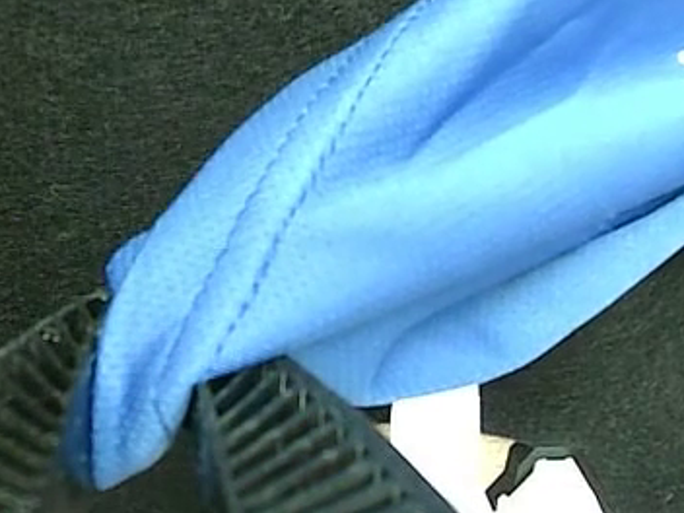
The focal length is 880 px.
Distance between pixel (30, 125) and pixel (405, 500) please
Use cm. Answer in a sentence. The distance separating pixel (30, 125) and pixel (405, 500) is roughly 12.4 cm.
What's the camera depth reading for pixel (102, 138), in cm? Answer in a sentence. Along the camera's viewing axis, pixel (102, 138) is 18.3 cm out.
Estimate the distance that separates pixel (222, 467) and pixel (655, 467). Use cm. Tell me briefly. Straight-line distance, pixel (222, 467) to pixel (655, 467): 22.2 cm.
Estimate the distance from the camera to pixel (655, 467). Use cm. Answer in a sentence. The estimated depth of pixel (655, 467) from the camera is 29.0 cm.
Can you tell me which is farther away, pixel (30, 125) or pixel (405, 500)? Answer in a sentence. Between pixel (30, 125) and pixel (405, 500), the greater distance from the camera belongs to pixel (30, 125).
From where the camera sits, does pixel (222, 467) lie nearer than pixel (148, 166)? Yes.
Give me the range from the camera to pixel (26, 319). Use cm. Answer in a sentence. The picture puts pixel (26, 319) at a depth of 20.4 cm.
